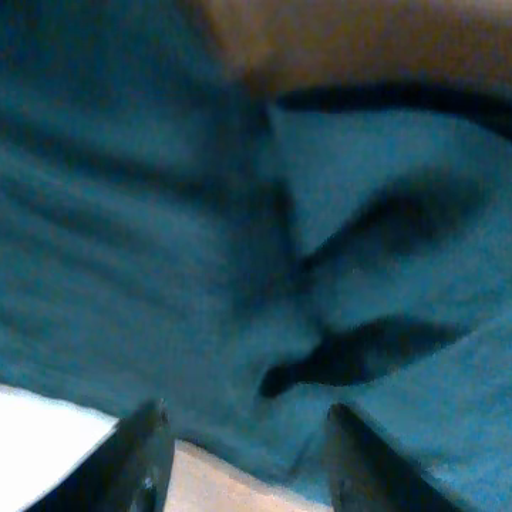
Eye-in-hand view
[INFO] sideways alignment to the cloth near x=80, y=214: left 6.9 cm
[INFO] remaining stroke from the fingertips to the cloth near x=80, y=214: 10.7 cm
